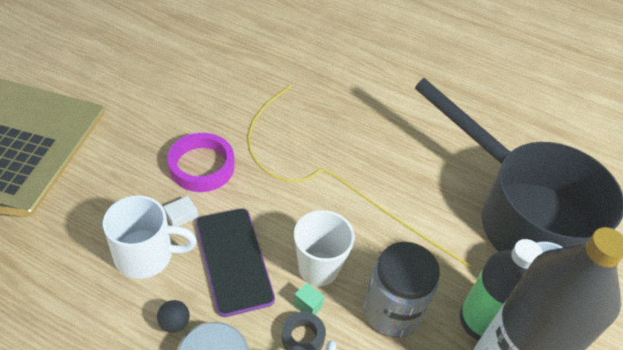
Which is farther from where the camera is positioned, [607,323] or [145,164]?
[145,164]

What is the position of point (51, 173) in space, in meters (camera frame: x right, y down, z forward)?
(-0.375, -0.002, 0.902)

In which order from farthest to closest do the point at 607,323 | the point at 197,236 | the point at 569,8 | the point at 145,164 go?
the point at 569,8
the point at 145,164
the point at 197,236
the point at 607,323

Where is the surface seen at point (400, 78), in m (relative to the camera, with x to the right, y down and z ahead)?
(0.159, -0.172, 1.113)

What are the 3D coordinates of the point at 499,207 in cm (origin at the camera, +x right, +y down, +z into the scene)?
(25.8, 4.5, 85.7)

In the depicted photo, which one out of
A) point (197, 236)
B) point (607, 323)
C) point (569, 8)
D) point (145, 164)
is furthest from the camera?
point (569, 8)

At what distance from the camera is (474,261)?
34.62 inches

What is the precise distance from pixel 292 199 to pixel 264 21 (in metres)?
0.424

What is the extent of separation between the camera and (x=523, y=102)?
1.099m

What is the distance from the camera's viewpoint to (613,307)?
0.564 meters

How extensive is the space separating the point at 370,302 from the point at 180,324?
233mm

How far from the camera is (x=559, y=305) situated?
56.4cm

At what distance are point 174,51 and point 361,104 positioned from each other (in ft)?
1.138

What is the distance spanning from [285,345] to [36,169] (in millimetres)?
448

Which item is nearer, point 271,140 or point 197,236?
point 197,236

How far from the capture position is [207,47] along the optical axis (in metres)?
1.125

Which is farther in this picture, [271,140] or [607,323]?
[271,140]

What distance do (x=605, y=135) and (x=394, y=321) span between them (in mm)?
557

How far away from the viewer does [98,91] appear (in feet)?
3.388

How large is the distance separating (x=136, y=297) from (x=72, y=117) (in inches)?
13.24

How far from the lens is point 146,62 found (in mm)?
1086

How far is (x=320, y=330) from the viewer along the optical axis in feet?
2.539

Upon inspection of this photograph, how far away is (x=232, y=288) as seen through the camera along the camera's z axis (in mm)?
813
